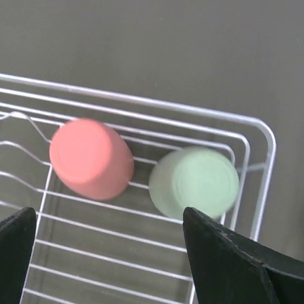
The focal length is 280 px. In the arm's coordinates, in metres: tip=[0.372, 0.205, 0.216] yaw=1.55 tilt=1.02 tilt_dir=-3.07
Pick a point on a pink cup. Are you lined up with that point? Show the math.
Pink cup: pixel (91, 159)
Going straight down, the gripper lands at: (133, 214)
Gap right in the image ≈ -0.025 m
Gap up in the image ≈ 0.042 m
Image right, in the arm's axes = (cos(yaw), sin(yaw)) = (cos(1.55), sin(1.55)) = (0.021, 1.000)
Image up, in the arm's axes = (-sin(yaw), cos(yaw)) = (-1.000, 0.021)
Move = gap right · image right + gap up · image up = -0.025 · (0.021, 1.000) + 0.042 · (-1.000, 0.021) = (-0.043, -0.024) m
Goal = tip + move = (0.372, 0.205) + (-0.043, -0.024) = (0.329, 0.181) m
Distance to move = √((-0.043)² + (-0.024)²) = 0.049 m
Lined up (within 0.02 m)? 0.049 ≥ 0.02, so no
